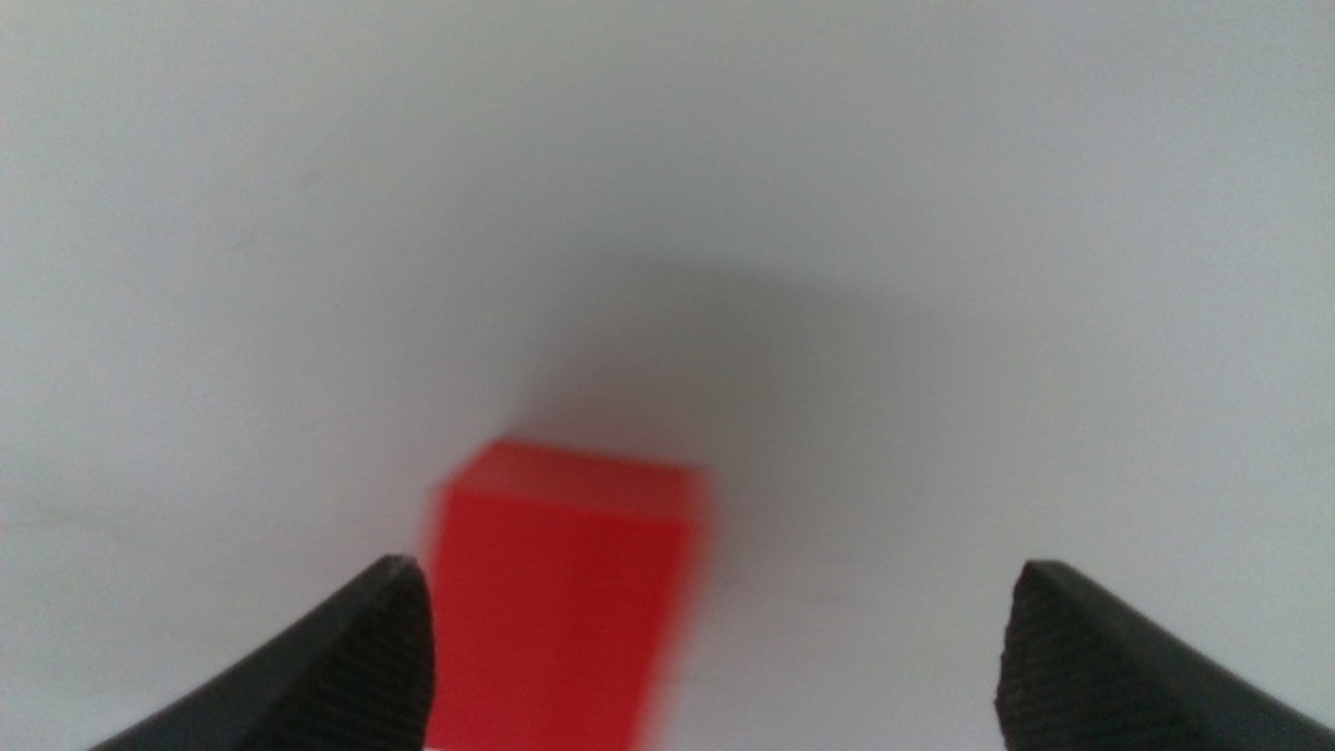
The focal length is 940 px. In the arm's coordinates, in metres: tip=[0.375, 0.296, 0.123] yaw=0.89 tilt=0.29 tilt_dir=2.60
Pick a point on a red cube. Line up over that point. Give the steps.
Red cube: at (568, 545)
Going straight down, the gripper lands at: (716, 481)
Gap right in the image ≈ -0.027 m
Gap up in the image ≈ -0.003 m
Image right, in the arm's axes = (cos(yaw), sin(yaw)) = (cos(0.89), sin(0.89)) = (0.629, 0.777)
Image up, in the arm's axes = (-sin(yaw), cos(yaw)) = (-0.777, 0.629)
Move = gap right × image right + gap up × image up = -0.027 × (0.629, 0.777) + (-0.003) × (-0.777, 0.629) = (-0.015, -0.023) m
Goal = tip + move = (0.375, 0.296) + (-0.015, -0.023) = (0.360, 0.273) m
Length of the move = √((-0.015)² + (-0.023)²) = 0.027 m
Already lined up (within 0.02 m)? 0.027 ≥ 0.02, so no
